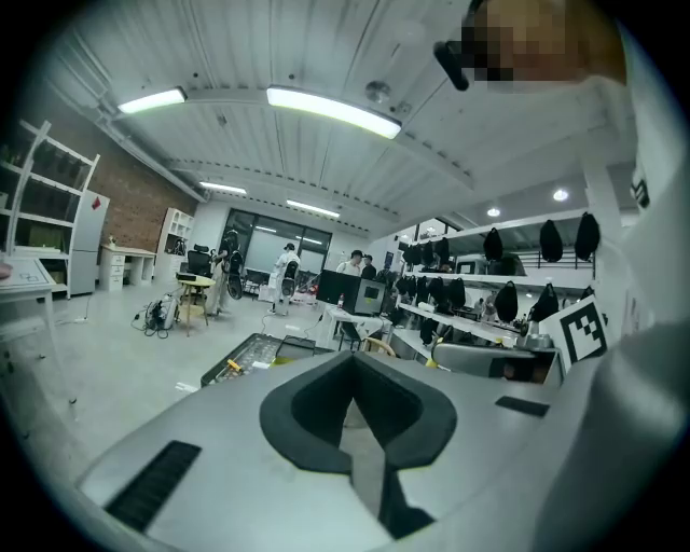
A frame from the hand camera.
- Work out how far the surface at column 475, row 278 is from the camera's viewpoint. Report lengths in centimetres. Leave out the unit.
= 114.9
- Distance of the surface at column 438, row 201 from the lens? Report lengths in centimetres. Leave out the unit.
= 254.3
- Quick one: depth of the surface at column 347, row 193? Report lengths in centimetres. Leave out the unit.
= 319.4
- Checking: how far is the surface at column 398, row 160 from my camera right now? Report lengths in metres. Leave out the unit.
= 1.921
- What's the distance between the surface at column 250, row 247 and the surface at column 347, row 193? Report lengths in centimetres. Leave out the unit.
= 342.3
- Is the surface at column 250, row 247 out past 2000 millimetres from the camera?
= Yes
